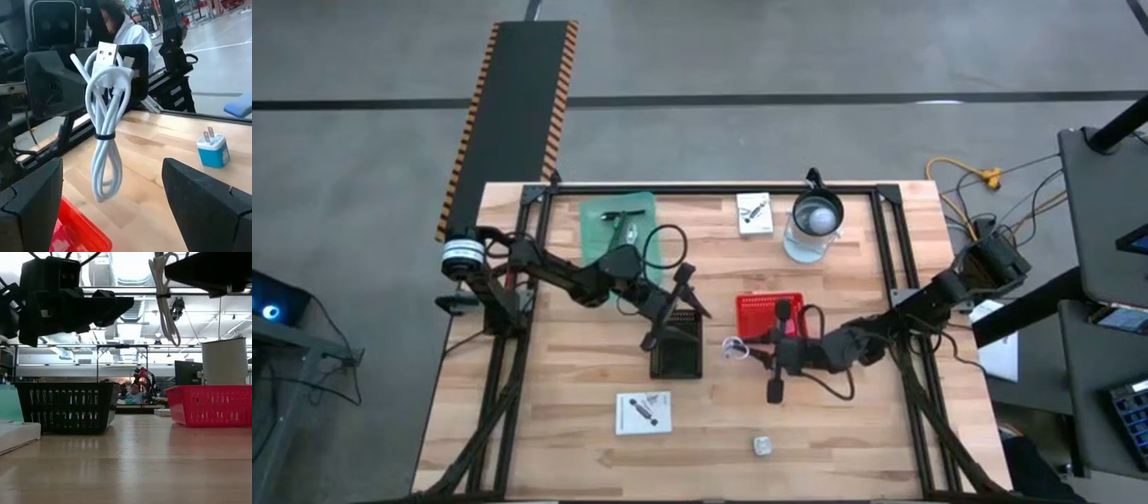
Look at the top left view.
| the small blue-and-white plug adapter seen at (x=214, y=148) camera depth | 307 millimeters |
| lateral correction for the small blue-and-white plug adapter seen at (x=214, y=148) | right |
